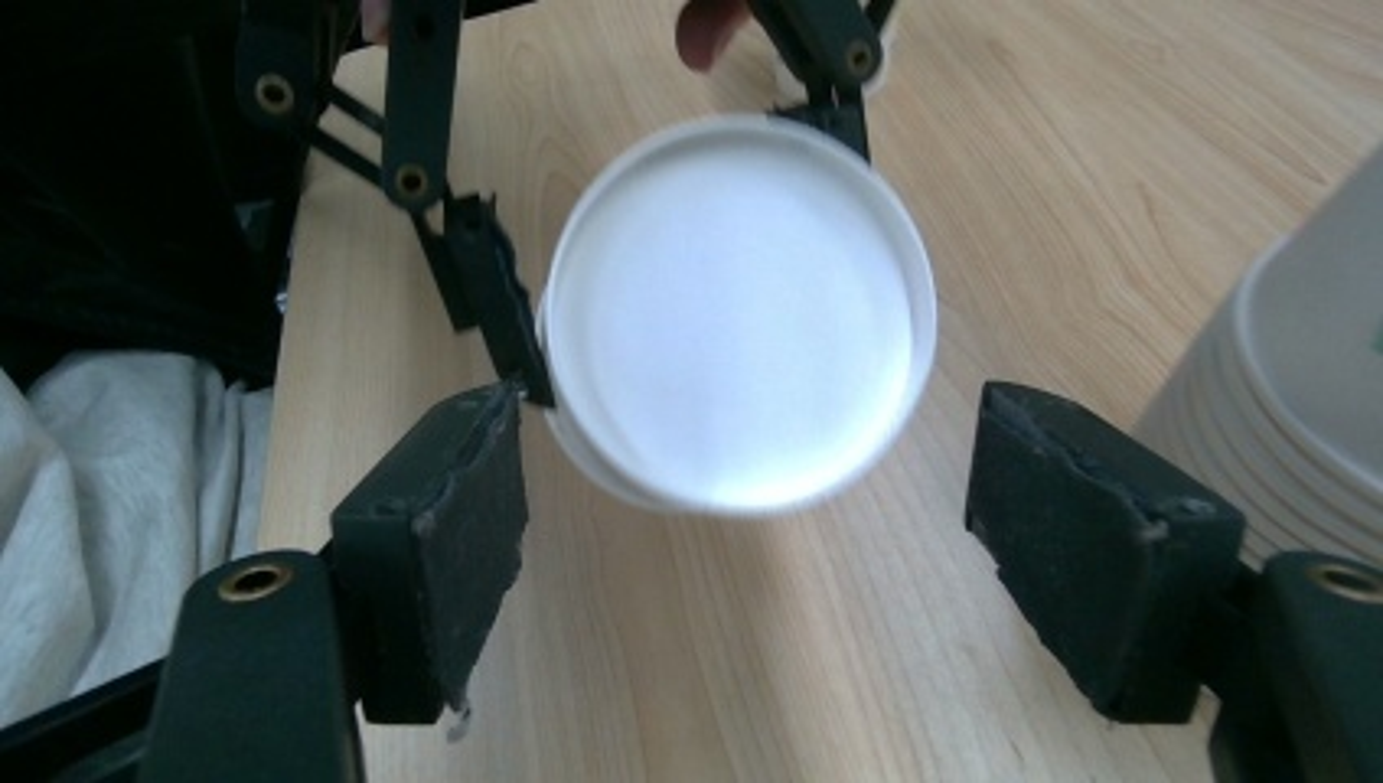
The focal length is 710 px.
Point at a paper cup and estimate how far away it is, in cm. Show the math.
Position in the image: (794, 321)
Endpoints: (539, 314), (934, 314)
Span in pixels = 934 - 539 = 395 px
Actual span ≈ 7.3 cm
Distance from the camera = focal length · actual span / span in pixels = 710 · 7.3 / 395 = 13.1 cm
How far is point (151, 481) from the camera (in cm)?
24.0
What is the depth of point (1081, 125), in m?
0.305
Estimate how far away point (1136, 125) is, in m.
0.300
